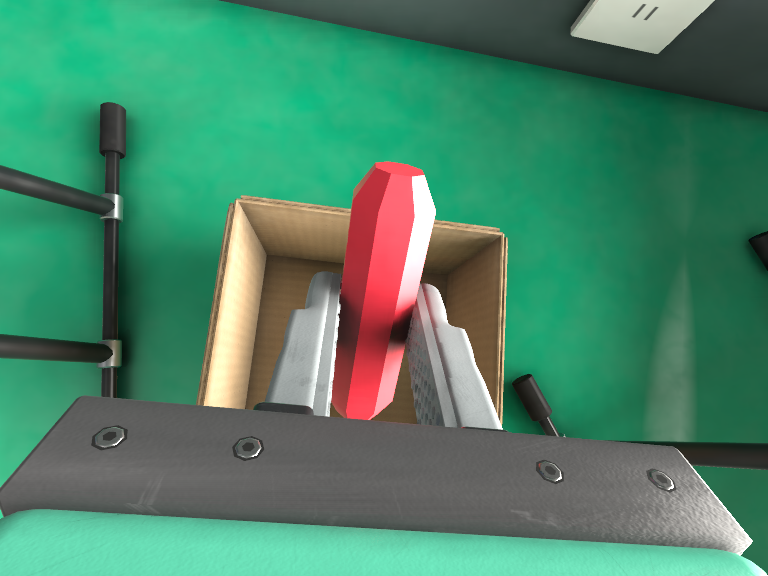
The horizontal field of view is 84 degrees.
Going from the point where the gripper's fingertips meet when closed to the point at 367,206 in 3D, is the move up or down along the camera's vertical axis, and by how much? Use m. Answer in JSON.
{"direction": "up", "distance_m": 0.029}

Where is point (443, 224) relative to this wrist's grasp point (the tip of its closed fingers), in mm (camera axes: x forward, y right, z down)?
(140, 46, -50)

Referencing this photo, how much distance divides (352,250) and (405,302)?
2.5 centimetres

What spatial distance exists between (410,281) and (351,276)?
19 mm

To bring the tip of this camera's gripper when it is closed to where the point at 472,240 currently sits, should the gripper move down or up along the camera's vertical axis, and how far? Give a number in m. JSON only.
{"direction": "up", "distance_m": 0.040}

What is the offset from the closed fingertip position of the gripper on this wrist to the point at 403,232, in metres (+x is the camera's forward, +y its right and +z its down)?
(-0.037, 0.010, -0.021)

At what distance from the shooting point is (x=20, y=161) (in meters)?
0.410

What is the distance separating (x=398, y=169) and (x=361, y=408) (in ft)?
0.291

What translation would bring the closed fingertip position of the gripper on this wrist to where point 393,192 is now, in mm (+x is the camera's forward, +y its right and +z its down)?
(-40, 7, -33)

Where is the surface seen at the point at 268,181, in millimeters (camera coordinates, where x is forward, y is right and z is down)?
(438, -118, -109)

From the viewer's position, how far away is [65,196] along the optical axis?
35.0 centimetres

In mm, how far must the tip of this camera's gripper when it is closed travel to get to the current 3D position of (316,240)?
205

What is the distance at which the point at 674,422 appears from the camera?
449mm

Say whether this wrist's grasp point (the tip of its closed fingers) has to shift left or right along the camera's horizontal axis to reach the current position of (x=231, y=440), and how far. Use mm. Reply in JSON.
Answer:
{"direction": "left", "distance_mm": 20}

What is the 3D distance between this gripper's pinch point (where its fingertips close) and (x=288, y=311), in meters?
0.264

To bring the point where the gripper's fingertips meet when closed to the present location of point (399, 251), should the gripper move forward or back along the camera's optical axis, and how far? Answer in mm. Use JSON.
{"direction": "back", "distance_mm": 34}

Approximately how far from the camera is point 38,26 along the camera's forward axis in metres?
0.436

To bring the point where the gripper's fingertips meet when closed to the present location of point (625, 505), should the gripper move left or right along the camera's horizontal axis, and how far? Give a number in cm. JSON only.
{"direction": "right", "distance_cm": 4.3}

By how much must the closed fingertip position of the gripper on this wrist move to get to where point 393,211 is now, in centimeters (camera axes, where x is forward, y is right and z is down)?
(-4.0, 0.7, -2.7)

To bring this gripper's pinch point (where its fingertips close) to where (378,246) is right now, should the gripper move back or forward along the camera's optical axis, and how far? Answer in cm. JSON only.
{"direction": "back", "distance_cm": 3.5}
